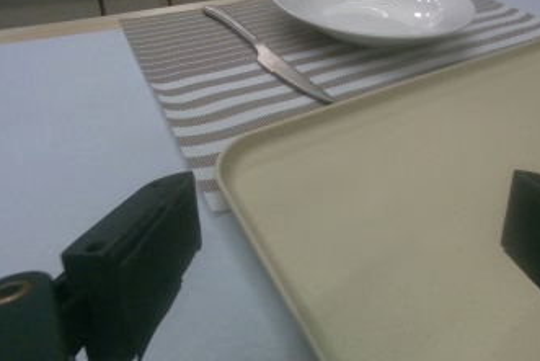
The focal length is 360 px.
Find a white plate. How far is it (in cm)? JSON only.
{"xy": [377, 7], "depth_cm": 40.6}
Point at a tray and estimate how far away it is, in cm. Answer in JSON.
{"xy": [366, 185], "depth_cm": 21.3}
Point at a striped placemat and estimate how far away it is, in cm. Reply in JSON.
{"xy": [224, 98], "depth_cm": 27.3}
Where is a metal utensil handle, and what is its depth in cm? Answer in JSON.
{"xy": [214, 12], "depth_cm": 38.7}
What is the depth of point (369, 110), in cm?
26.4
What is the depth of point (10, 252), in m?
0.170
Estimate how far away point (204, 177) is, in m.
0.212
